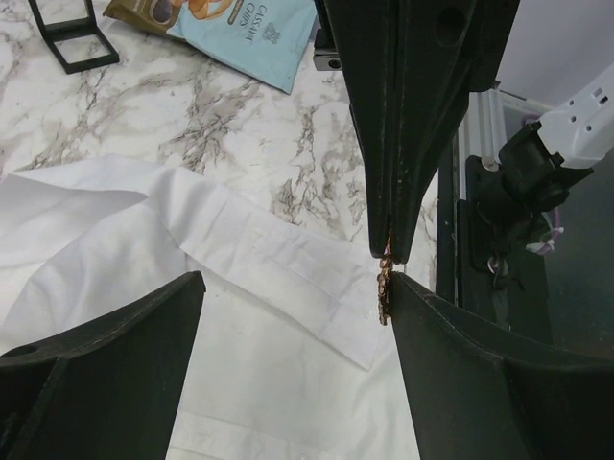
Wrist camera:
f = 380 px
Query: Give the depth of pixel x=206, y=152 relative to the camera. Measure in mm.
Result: Depth: 469mm.
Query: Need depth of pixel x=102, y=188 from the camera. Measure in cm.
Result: I'd estimate 34.4cm.
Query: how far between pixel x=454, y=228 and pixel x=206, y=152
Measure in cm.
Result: Roughly 34.6cm in a straight line.
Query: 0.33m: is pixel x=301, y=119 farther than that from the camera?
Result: yes
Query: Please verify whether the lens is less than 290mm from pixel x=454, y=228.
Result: no
